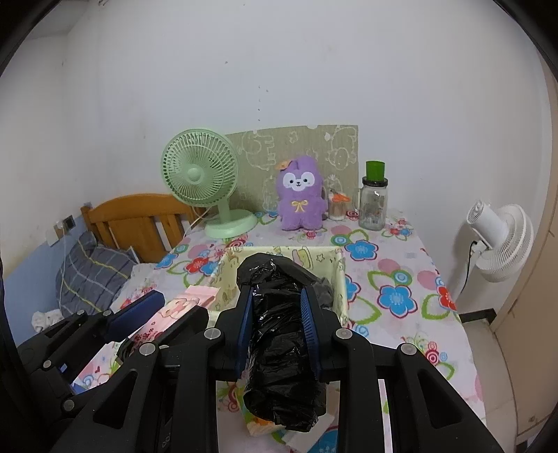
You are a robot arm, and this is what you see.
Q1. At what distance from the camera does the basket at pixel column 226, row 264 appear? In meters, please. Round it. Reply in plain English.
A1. Close to 0.36 meters.

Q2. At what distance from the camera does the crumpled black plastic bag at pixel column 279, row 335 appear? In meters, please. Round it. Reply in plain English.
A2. Close to 0.10 meters.

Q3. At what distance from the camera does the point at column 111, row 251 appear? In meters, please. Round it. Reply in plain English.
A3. Close to 0.89 meters.

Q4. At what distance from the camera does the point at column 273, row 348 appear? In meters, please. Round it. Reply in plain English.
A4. Close to 0.10 meters.

